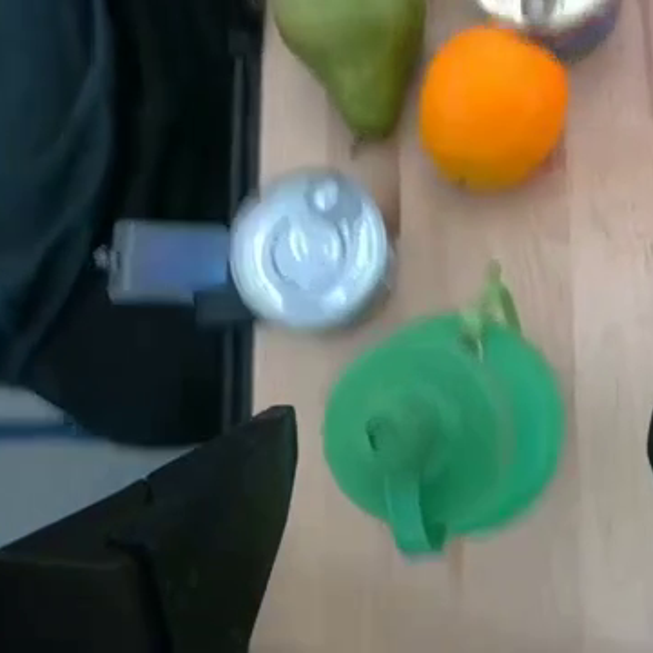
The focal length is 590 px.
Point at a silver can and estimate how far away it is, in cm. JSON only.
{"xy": [312, 256], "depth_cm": 30.4}
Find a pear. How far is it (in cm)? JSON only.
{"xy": [352, 37], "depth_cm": 29.8}
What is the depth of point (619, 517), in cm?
28.8
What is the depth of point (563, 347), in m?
0.307
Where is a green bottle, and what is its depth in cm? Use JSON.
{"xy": [445, 407], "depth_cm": 13.6}
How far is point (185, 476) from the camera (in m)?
0.075
